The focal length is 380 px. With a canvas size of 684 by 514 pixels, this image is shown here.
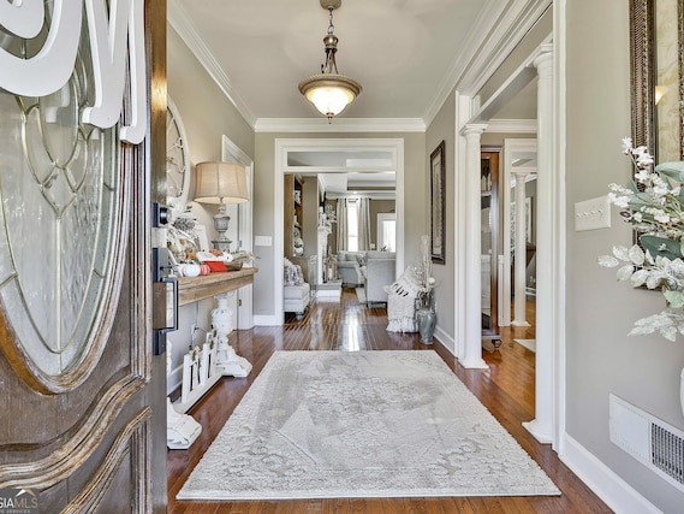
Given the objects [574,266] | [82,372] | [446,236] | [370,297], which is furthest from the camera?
[370,297]

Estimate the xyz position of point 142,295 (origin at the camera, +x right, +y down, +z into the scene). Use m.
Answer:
(-0.43, 0.08, 0.83)

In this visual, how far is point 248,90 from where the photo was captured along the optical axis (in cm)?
414

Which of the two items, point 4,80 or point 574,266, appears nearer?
point 4,80

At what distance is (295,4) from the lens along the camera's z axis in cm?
267

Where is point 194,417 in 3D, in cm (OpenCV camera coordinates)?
(-89, 97, 231)

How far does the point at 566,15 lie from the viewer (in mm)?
1818

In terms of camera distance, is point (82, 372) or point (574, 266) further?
point (574, 266)

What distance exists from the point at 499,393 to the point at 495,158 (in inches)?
100

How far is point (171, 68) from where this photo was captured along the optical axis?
2735mm

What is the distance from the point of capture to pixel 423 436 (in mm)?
2021

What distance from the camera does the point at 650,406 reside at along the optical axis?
132cm

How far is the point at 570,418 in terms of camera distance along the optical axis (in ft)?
5.92

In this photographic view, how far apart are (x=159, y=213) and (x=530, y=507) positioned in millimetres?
1727

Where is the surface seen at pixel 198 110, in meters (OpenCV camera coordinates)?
(-1.22, -1.25, 3.26)

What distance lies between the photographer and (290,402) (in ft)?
8.12

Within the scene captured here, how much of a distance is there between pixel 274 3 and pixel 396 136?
8.98 ft

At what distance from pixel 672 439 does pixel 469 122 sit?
2673 millimetres

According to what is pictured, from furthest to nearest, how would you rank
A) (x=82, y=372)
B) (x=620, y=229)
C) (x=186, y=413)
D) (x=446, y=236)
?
(x=446, y=236), (x=186, y=413), (x=620, y=229), (x=82, y=372)

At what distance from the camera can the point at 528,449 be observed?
1.93m

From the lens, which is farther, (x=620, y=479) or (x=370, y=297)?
(x=370, y=297)

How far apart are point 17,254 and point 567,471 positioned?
85.6 inches

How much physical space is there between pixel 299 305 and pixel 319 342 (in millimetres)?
1674
